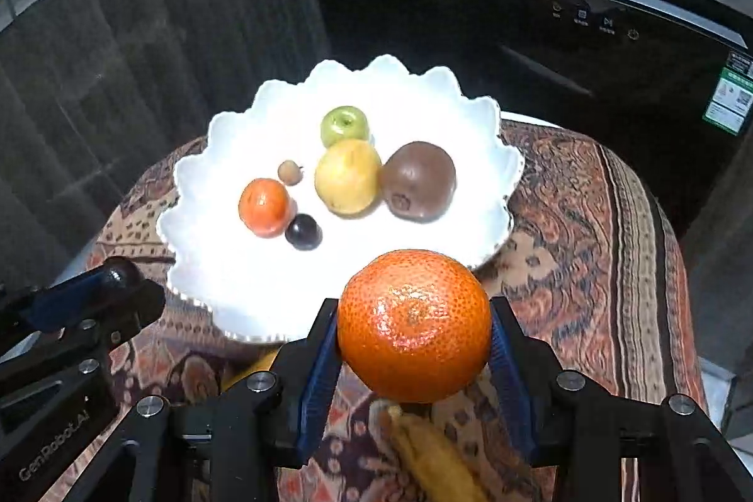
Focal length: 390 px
the banana at (427, 452) is the destination; in depth from the camera, the orange at (413, 315) goes farther
Horizontal move in the image needed to bring the banana at (427, 452) to the white scalloped bowl at (262, 290): left.
Vertical direction of the banana at (427, 452) from the white scalloped bowl at (262, 290) in the frame: down
Distance to the camera of the white scalloped bowl at (262, 290), compared with the orange at (413, 315): farther.
Since the orange at (413, 315) won't move, the white scalloped bowl at (262, 290) must go to the right in the image to meet it.
Looking at the image, the banana at (427, 452) is positioned relative to the orange at (413, 315) in this vertical direction: down.
